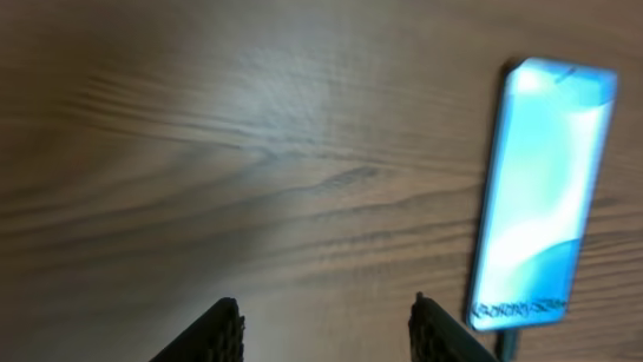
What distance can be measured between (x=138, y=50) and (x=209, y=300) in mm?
110

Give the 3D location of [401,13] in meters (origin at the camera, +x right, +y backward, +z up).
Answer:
(0.037, -0.177, 0.077)

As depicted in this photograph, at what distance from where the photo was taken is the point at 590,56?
8.63 inches

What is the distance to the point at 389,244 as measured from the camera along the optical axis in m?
0.199

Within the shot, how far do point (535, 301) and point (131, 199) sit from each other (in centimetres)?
23.0

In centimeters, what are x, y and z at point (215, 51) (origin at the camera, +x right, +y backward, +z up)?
(-4.3, -15.4, 5.2)

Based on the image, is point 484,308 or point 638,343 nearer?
point 484,308

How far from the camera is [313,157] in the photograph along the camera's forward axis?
0.579 ft

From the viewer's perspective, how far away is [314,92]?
17.0 centimetres

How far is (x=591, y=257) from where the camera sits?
0.835 ft

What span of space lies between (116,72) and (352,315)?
0.514ft

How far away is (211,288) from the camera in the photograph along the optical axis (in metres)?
0.173

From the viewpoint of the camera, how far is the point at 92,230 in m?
0.152

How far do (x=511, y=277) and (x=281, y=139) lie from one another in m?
0.156

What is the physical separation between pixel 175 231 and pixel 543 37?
211 millimetres

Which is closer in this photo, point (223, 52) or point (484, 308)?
point (223, 52)

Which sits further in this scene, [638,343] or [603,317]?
[638,343]

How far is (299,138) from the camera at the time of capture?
0.172m

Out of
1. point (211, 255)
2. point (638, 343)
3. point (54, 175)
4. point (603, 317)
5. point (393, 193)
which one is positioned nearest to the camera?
point (54, 175)

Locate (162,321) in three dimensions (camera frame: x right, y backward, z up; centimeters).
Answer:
(-7.1, -16.8, -6.3)

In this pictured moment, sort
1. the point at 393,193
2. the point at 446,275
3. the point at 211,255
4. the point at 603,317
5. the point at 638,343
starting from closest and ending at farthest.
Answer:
the point at 211,255 < the point at 393,193 < the point at 446,275 < the point at 603,317 < the point at 638,343

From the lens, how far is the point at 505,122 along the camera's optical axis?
0.199 metres

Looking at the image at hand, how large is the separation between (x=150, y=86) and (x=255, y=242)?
7.9 centimetres
